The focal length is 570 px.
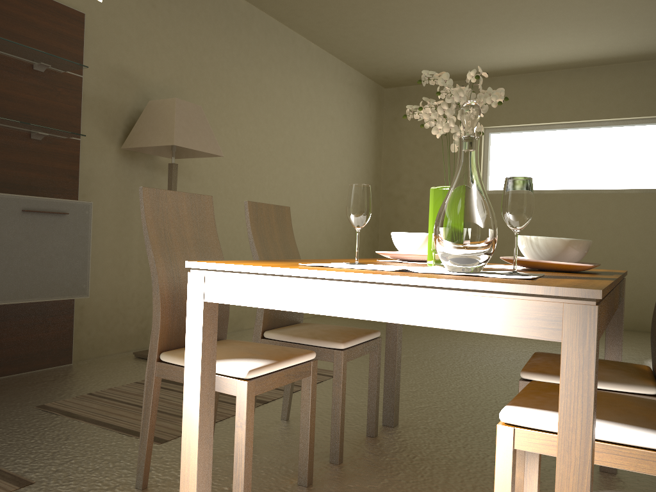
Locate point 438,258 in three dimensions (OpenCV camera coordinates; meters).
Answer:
(0.34, 0.04, 1.73)

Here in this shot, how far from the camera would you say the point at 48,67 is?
3412 mm

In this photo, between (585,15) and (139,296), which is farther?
(585,15)

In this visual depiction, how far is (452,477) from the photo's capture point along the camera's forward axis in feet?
6.92

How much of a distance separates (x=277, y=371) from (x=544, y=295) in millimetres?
970

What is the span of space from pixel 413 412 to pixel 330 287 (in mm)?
1836

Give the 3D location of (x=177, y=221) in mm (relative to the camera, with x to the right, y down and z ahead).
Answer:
(-538, -86, 2026)

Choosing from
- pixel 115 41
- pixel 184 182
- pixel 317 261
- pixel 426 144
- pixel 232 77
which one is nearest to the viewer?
pixel 317 261

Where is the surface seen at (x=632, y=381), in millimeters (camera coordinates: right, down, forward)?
(916, 407, 1708)

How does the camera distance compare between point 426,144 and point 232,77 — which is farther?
point 426,144

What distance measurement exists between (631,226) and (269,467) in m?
5.63

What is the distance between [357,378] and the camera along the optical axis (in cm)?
360

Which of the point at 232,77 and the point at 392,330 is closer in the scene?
the point at 392,330

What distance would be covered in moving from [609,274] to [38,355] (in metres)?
3.18

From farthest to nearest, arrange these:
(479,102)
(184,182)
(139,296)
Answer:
(184,182)
(139,296)
(479,102)

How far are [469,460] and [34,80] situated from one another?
3.15 m

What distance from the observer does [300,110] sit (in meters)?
5.97

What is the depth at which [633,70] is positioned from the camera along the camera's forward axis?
6344mm

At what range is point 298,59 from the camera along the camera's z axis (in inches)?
233

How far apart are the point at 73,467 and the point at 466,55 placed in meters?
5.74

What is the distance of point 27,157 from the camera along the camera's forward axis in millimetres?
3344

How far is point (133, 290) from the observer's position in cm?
413

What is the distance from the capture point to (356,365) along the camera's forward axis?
13.0 ft
